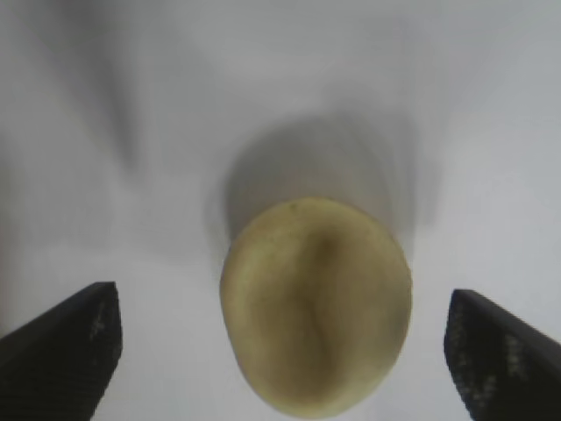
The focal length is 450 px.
1. Can you tell how far the pastry seen at x=316, y=303 is from the camera? (Unit: centimeters)
about 12.6 centimetres
2. From the camera, how far is the surface at x=469, y=331? (Unit: centimeters)
about 10.7 centimetres
3. Would the surface at x=108, y=335 be more than 5.4 centimetres from the camera in this shot?
yep
4. Based on this photo, what's the distance between the surface at x=454, y=94 and the pastry seen at x=316, y=303? (Unit: centimeters)
about 7.5 centimetres
5. Quick check: how far is the surface at x=108, y=335 from the surface at x=212, y=56? (Unit: centimeters)
about 8.5 centimetres
6. How far away from the viewer does the surface at x=454, y=94 sit? (Unit: centimeters)
about 13.4 centimetres
7. From this vantage point, how far off is the surface at x=58, y=89? (Unit: centimeters)
about 14.3 centimetres
8. Looking at this photo, what's the depth of the surface at x=212, y=56? (Unit: centimeters)
about 13.6 centimetres
